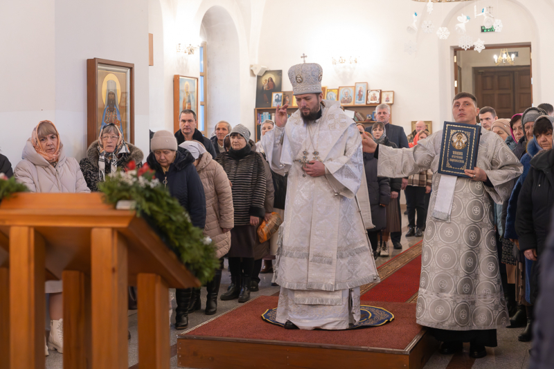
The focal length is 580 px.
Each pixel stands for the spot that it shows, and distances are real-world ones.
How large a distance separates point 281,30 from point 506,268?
417 inches

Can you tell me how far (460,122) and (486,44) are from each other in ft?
33.8

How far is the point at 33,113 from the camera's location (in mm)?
4688

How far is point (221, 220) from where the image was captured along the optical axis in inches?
193

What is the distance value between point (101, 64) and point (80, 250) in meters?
3.71

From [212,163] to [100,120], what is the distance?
3.43ft

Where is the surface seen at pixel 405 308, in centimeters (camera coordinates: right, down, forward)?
(100, 96, 450)

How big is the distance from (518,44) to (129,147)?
1085cm

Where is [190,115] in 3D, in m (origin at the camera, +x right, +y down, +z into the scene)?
(-0.99, -0.79, 6.62)

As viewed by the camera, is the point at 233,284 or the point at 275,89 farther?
the point at 275,89

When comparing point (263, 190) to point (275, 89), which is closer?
point (263, 190)

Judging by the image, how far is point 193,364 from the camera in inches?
146

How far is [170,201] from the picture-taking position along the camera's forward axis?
5.30 ft

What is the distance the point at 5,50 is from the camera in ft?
15.5

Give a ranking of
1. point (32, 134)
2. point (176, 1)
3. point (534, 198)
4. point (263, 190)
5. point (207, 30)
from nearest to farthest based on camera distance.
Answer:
1. point (534, 198)
2. point (32, 134)
3. point (263, 190)
4. point (176, 1)
5. point (207, 30)

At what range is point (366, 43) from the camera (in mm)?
13750

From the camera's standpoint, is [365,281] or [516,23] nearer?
[365,281]

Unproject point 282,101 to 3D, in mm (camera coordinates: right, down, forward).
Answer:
(145, -2043, 14227)

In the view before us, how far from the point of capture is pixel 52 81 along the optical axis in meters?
4.66

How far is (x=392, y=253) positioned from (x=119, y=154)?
455 centimetres

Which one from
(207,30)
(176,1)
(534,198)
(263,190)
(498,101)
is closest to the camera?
(534,198)

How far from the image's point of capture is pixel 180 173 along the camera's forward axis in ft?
14.4

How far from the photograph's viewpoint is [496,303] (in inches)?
146
